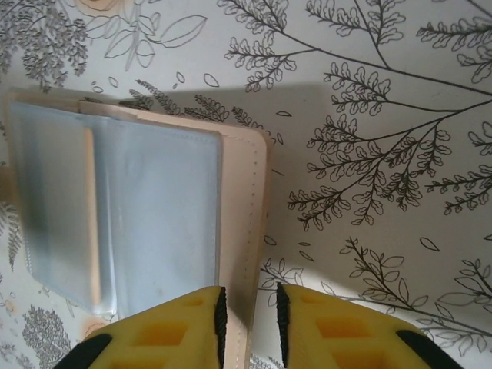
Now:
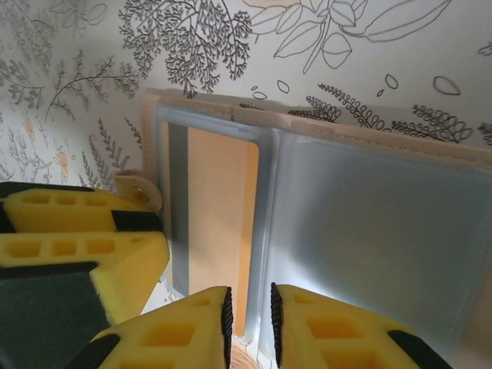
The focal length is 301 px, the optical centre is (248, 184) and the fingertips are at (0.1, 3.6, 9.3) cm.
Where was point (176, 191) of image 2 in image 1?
[33, 183]
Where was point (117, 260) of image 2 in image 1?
out of view
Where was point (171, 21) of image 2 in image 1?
[24, 22]
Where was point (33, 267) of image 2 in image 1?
out of view
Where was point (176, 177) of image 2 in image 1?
[34, 169]
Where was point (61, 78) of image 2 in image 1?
out of view
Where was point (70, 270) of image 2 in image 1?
out of view
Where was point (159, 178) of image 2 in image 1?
[17, 173]
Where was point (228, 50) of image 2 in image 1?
[71, 50]
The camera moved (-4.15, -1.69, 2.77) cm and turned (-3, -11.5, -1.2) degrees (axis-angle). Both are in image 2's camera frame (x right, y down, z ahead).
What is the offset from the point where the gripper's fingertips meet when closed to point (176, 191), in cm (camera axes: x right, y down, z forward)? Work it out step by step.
In image 1: (33, 183)
Lens distortion: small
Without the rotation = (33, 183) rotated by (3, 11.5, 1.2) degrees = (114, 165)
Disparity in x = 114 - 176 = -62 px
Pixels from centre = 114 - 248 = -134 px
Depth = (focal length * move right - pixels from centre * move ahead) / disparity = (301 * (-4.15) - (-134) * 2.77) / (-62) = (-1249.15 - (-371.18)) / (-62) = -877.97 / (-62) = 14.2 cm
Right of the camera = (x - centre x) * depth / focal length = (176 - 248) * 14.2 / 301 = -3.4 cm
Down from the camera = (y - centre y) * depth / focal length = (191 - 184) * 14.2 / 301 = 0.3 cm
Offset = (right, down, depth) - fingertips = (-3.4, 0.3, 14.2) - (0.1, 3.6, 9.3) = (-3.5, -3.3, 4.9) cm
Between the fingers? no
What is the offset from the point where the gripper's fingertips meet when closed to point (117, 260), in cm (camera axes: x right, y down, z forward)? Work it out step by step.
In image 1: out of view, so can't triangulate
Depth ≈ 10.5 cm
Right of the camera = (x - centre x) * depth / focal length = (117 - 248) * 10.5 / 301 = -4.6 cm
Down from the camera = (y - centre y) * depth / focal length = (260 - 184) * 10.5 / 301 = 2.7 cm
Offset = (right, down, depth) - fingertips = (-4.6, 2.7, 10.5) - (0.1, 3.6, 9.3) = (-4.7, -0.9, 1.2) cm
Between the fingers? maybe
